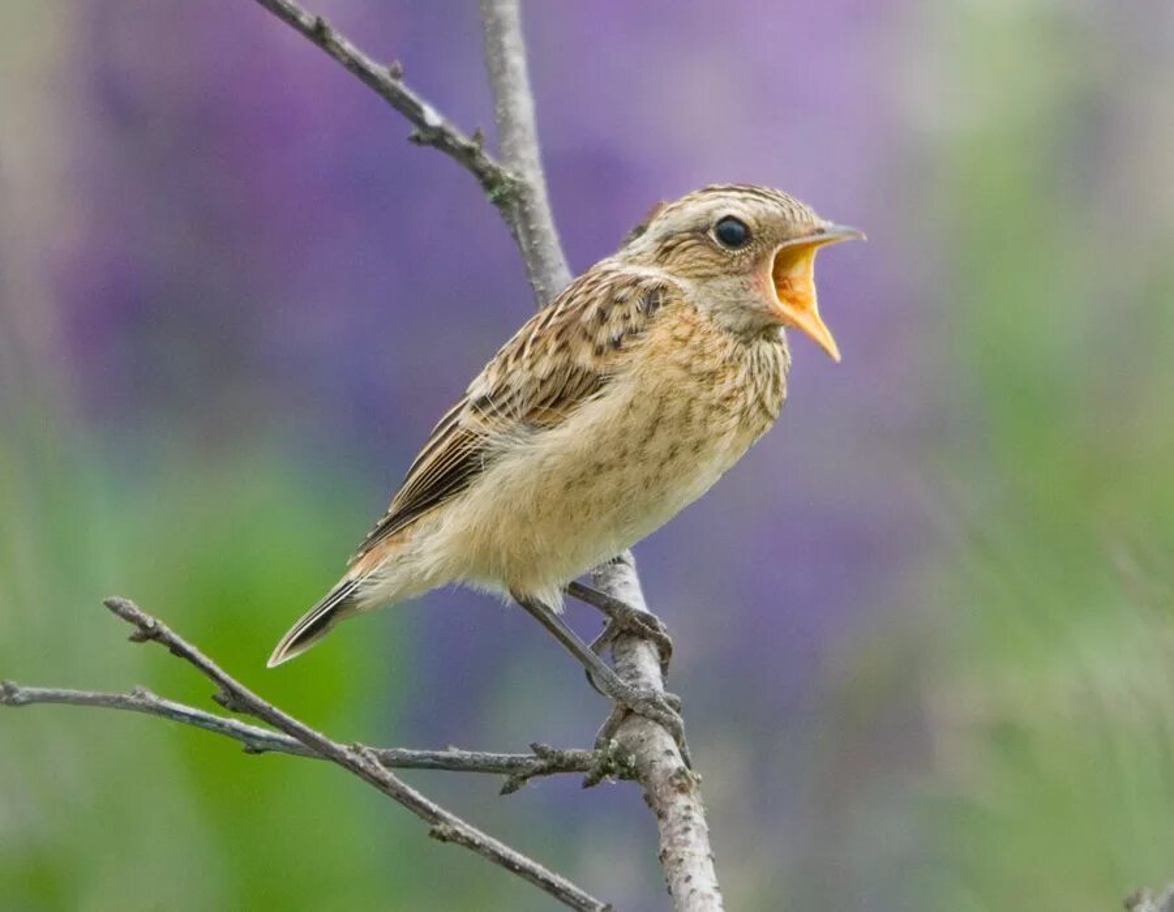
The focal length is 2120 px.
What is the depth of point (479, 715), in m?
0.427
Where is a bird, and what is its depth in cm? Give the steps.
Pixel: (603, 414)
Endpoints: (269, 664), (817, 215)
Size in pixels = √((817 - 269)² + (664 - 215)²) = 708 px
Physical size ≈ 11.3 cm
Depth = focal length × physical size / size in pixels = 2120 × 11.3 / 708 = 33.8 cm
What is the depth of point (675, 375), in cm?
32.9
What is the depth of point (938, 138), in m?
0.456
